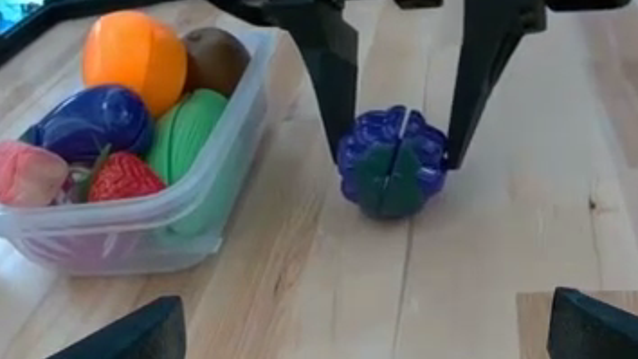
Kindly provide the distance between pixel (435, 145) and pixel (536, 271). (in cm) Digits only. 6.7
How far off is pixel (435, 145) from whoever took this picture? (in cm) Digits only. 25.5
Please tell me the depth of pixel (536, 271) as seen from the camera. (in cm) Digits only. 22.8
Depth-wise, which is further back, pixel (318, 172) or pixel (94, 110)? pixel (318, 172)
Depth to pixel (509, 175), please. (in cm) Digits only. 28.0
